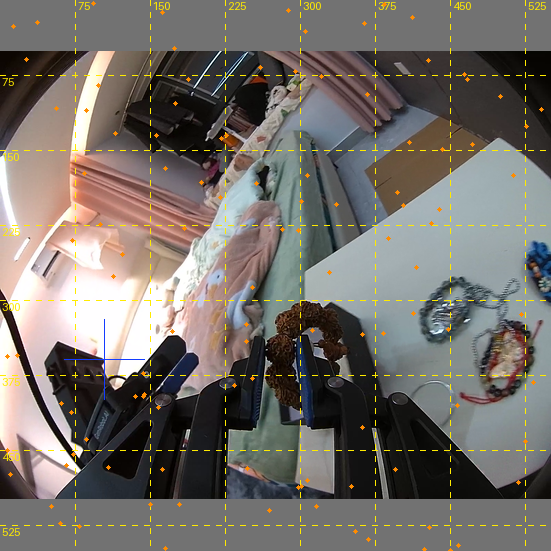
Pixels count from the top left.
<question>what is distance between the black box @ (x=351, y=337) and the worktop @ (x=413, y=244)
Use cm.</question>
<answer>My estimate is 14.3 cm.</answer>
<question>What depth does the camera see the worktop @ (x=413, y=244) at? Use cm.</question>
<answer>Depth: 22.4 cm.</answer>
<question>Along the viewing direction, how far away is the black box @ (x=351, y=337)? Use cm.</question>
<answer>About 20.5 cm from the camera.</answer>
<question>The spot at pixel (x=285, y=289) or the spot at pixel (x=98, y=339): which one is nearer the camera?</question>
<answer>Closer: the spot at pixel (x=285, y=289)</answer>
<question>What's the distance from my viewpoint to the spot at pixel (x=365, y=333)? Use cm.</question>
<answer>23.9 cm, roughly.</answer>
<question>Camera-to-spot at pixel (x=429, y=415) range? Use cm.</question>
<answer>It's roughly 13.1 cm from the lens.</answer>
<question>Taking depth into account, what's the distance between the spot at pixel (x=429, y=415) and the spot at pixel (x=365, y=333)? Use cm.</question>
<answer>About 12.9 cm apart.</answer>
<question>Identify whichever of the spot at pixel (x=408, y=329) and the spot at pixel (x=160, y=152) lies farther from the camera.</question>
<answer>The farther one is the spot at pixel (x=160, y=152).</answer>
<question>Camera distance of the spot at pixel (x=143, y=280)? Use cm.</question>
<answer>Roughly 207.7 cm.</answer>
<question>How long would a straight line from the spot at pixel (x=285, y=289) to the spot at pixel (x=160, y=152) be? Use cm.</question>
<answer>The distance is about 267.9 cm.</answer>
